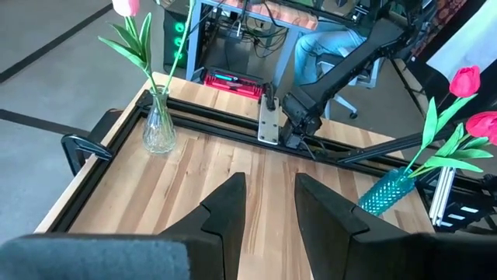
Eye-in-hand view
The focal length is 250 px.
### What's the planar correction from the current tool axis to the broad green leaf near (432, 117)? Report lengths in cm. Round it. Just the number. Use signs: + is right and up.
(30, -5)

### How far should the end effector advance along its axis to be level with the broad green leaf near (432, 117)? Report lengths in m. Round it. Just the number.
0.32

